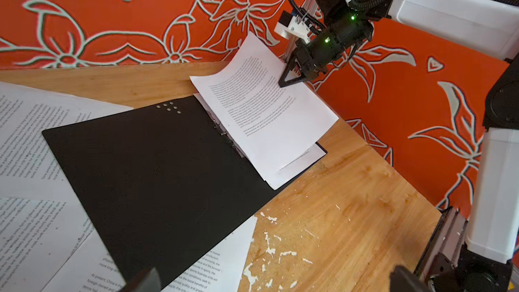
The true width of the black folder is 11.0 in.
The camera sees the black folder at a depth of 15.7 in.
